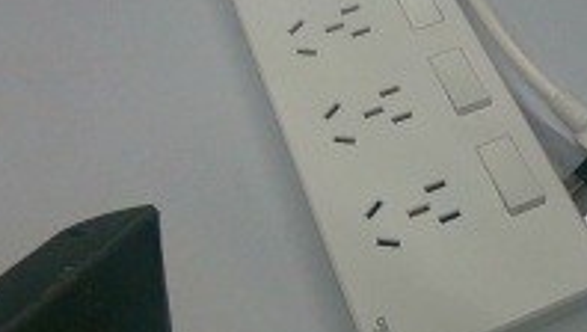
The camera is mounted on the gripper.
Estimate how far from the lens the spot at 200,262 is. Around 0.258 meters
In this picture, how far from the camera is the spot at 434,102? Around 0.241 meters
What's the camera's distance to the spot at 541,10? Around 0.283 meters
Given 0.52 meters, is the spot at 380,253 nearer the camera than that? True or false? True
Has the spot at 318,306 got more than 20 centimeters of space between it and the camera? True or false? True
